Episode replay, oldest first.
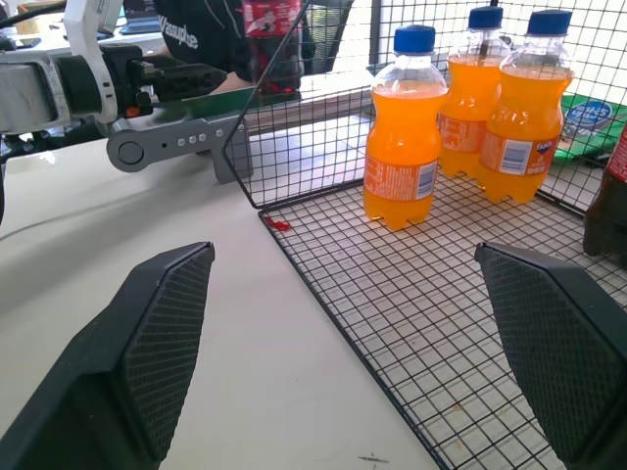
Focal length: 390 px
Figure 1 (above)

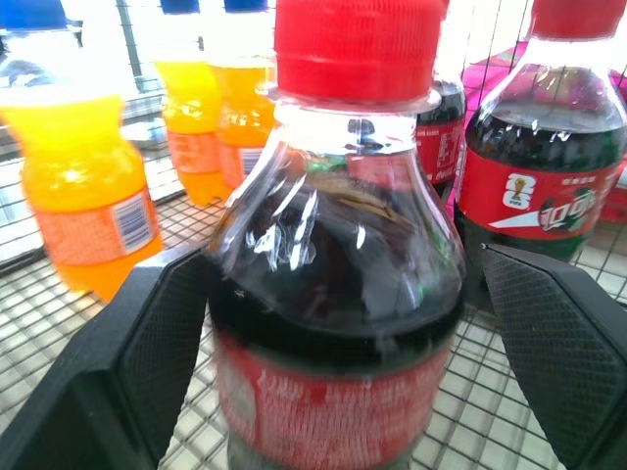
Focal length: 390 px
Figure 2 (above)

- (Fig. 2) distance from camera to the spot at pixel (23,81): 7.0 in
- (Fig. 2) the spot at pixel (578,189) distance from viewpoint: 6.5 in
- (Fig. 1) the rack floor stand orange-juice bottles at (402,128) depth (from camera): 11.8 in
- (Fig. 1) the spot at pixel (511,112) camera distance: 13.0 in
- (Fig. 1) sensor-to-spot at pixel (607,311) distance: 2.5 in
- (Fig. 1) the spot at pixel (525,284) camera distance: 3.1 in
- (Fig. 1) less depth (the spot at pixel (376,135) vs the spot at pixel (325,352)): The spot at pixel (325,352)
